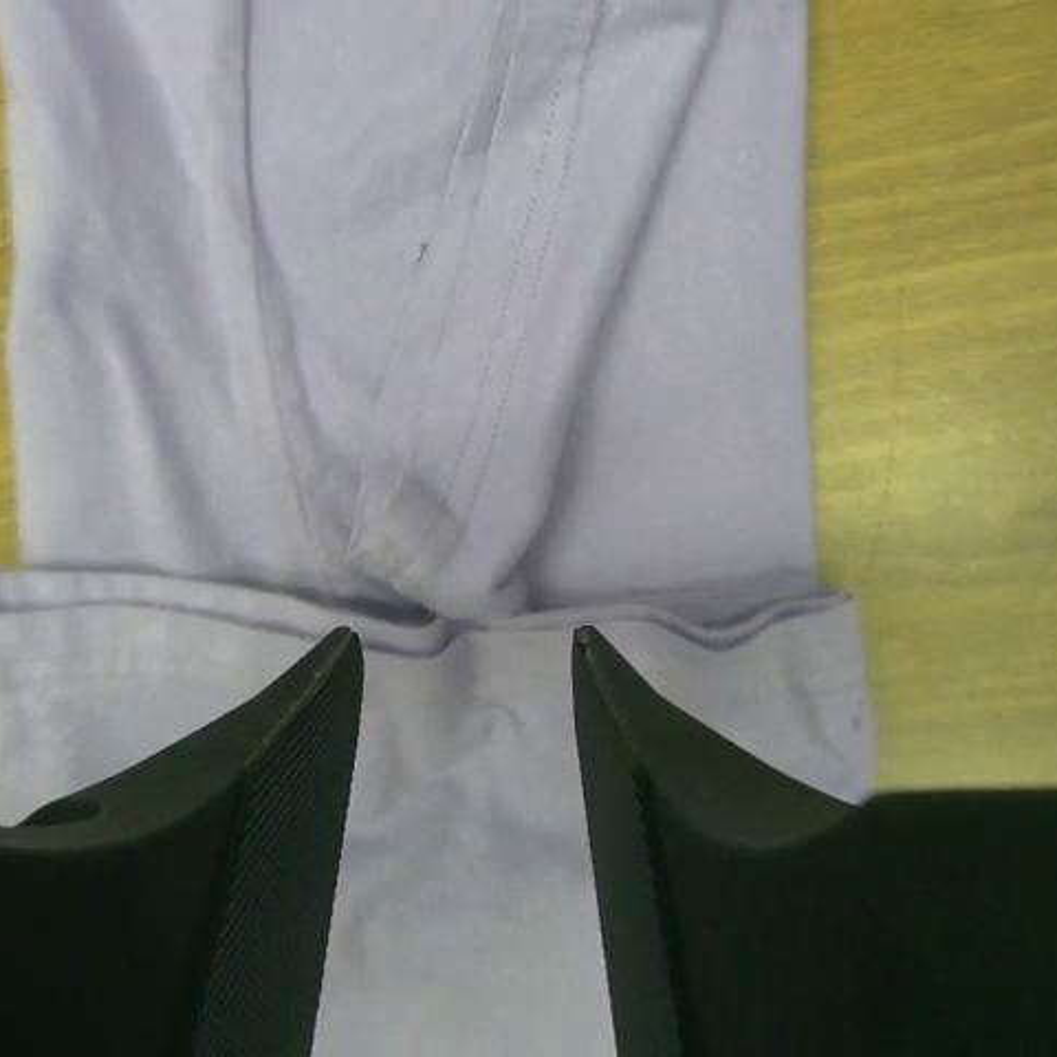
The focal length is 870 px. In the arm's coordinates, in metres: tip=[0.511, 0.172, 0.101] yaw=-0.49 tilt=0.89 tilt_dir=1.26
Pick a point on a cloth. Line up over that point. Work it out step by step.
Cloth: at (406, 340)
Where the gripper would land: (543, 604)
Offset right in the picture: about -0.036 m
Offset up in the picture: about 0.072 m
Picture right, in the arm's axes = (cos(yaw), sin(yaw)) = (cos(-0.49), sin(-0.49)) = (0.882, -0.471)
Picture up, in the arm's axes = (-sin(yaw), cos(yaw)) = (0.471, 0.882)
Move = offset right * picture right + offset up * picture up = -0.036 * (0.882, -0.471) + 0.072 * (0.471, 0.882) = (0.002, 0.080) m
Target = tip + move = (0.511, 0.172) + (0.002, 0.080) = (0.513, 0.252) m
Distance to move = sqrt(0.002^2 + 0.080^2) = 0.080 m
Lined up to begin with (within 0.02 m)? 0.080 >= 0.02, so no
